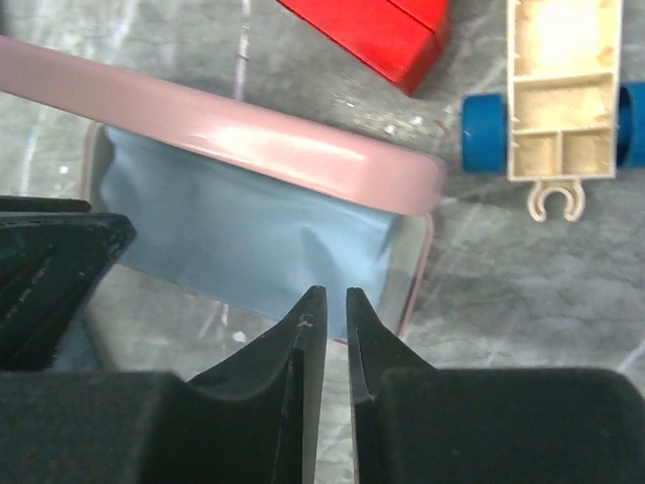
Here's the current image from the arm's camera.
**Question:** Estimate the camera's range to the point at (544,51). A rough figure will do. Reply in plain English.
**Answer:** 0.13 meters or so.

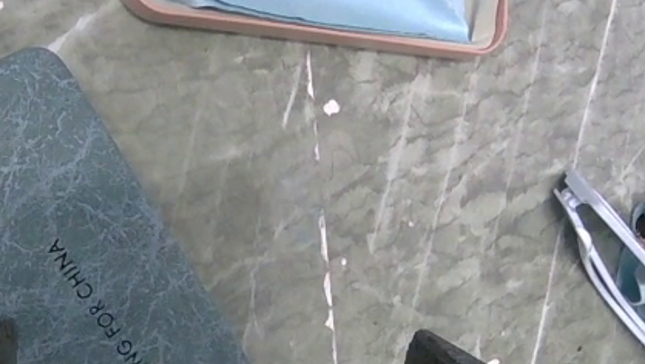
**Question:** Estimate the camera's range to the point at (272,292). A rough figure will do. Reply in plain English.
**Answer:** 0.25 meters or so.

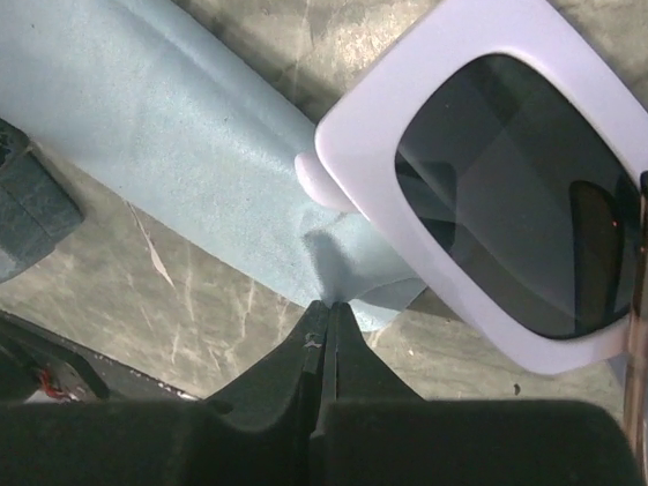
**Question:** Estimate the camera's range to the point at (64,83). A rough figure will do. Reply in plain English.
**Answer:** 0.13 meters or so.

